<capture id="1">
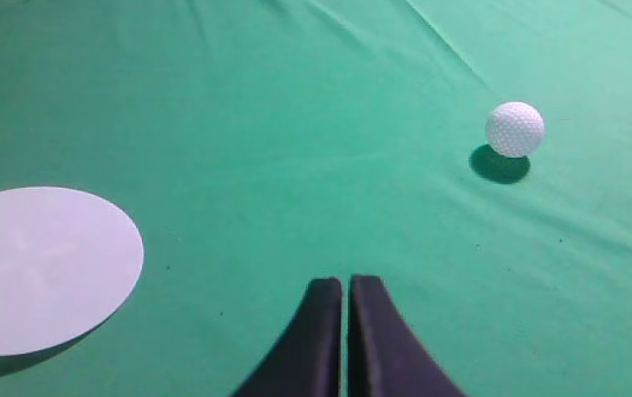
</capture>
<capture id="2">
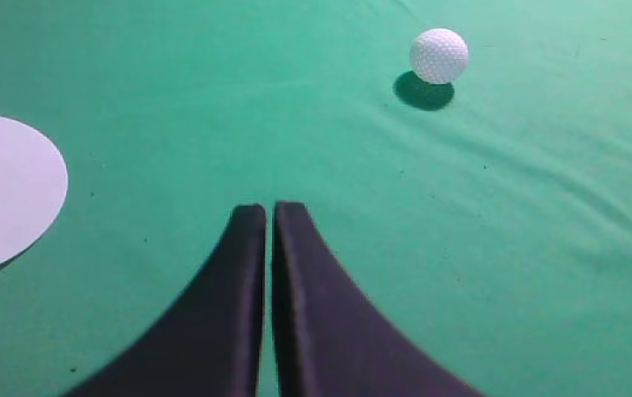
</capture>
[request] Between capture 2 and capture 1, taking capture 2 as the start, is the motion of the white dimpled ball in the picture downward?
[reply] yes
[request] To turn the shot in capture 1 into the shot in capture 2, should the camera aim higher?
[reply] no
